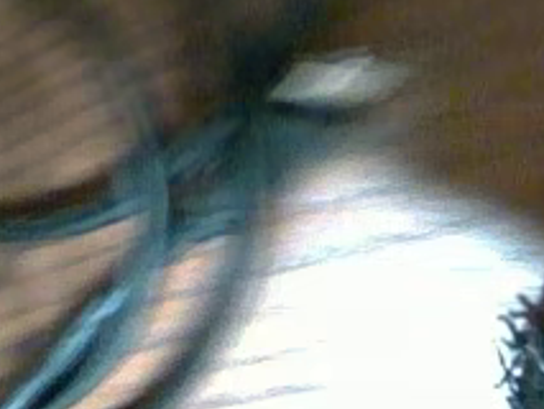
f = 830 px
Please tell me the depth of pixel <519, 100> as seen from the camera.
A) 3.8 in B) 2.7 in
A
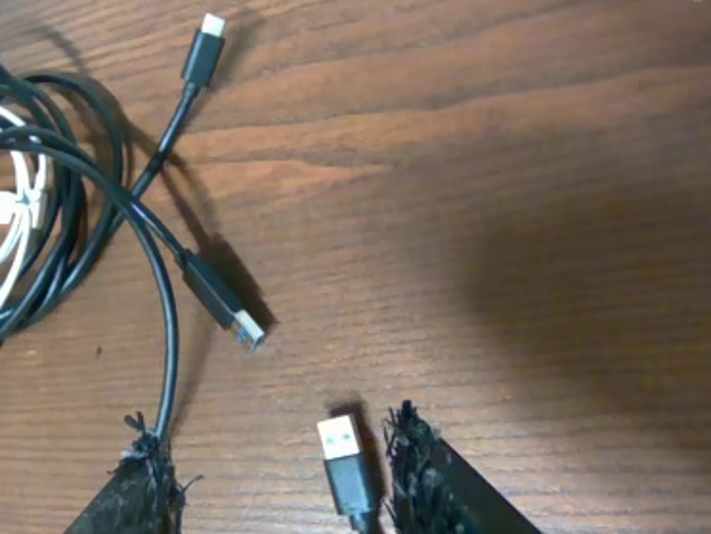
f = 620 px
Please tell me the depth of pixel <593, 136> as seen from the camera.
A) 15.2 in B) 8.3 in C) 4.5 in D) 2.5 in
B
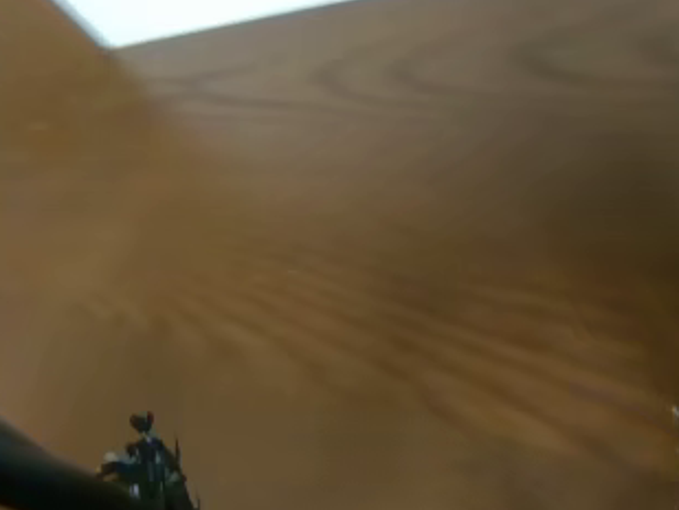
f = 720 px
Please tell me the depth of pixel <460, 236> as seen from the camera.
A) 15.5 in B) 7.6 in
A
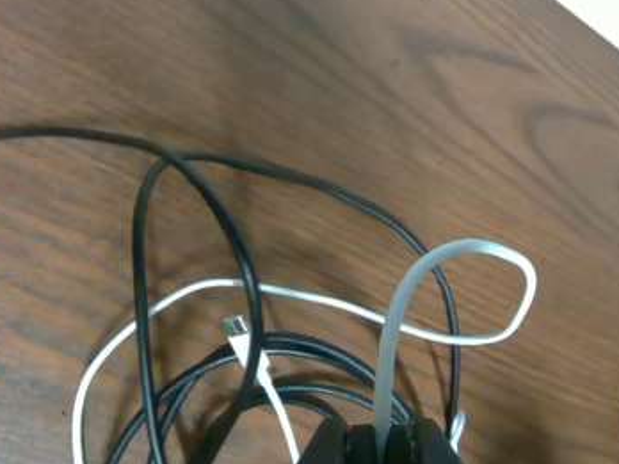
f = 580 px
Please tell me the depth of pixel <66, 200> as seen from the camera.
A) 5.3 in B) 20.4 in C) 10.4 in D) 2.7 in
C
